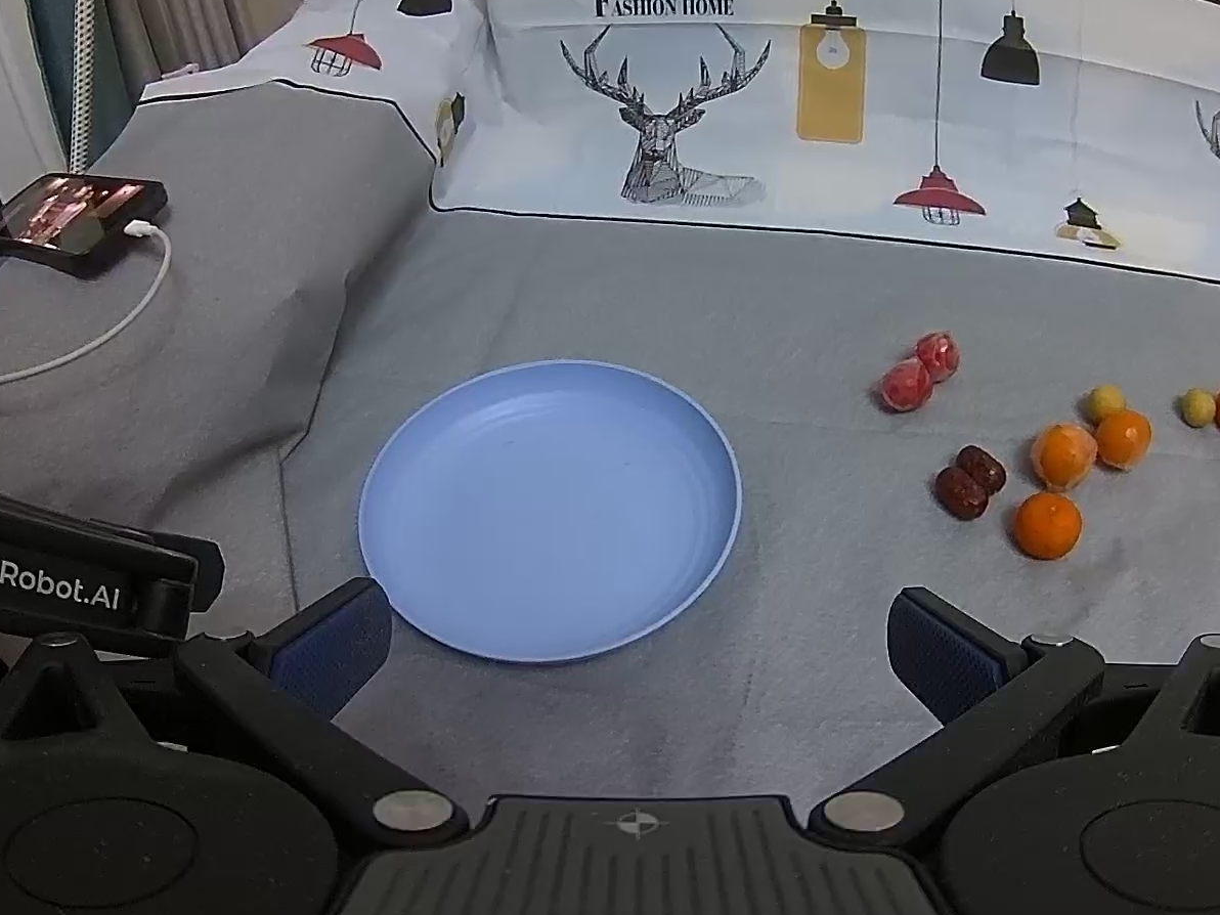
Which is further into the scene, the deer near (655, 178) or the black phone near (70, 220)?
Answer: deer
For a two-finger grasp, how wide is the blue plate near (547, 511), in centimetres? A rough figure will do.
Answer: 19
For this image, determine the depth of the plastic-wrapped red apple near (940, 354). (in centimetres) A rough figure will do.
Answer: 44
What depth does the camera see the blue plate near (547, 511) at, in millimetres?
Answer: 396
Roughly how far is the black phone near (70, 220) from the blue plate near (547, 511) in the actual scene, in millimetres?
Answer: 334
